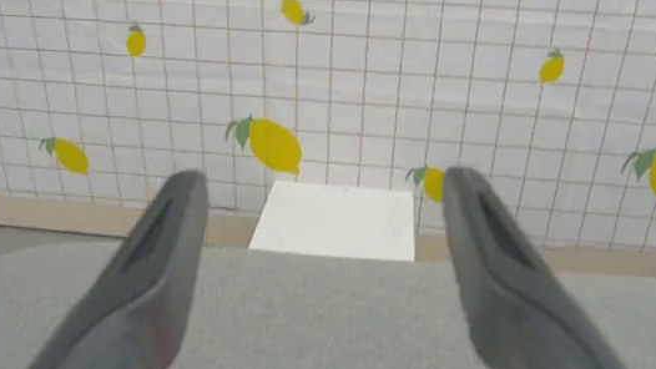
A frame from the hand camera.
The spot at pixel (545, 85) and the spot at pixel (644, 324): which of them is farther from the lens? Answer in a sentence.
I'd go with the spot at pixel (545, 85).

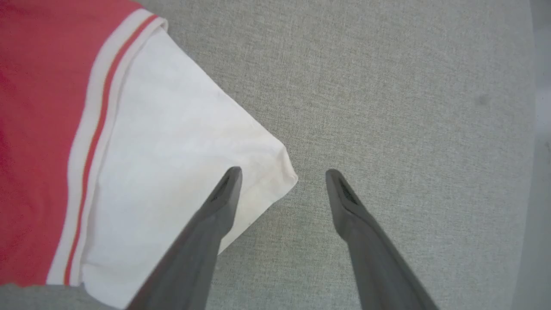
The spot at pixel (497, 230) and the spot at pixel (270, 287): which of them is farther from the lens? Answer in a sentence.
I'd go with the spot at pixel (497, 230).

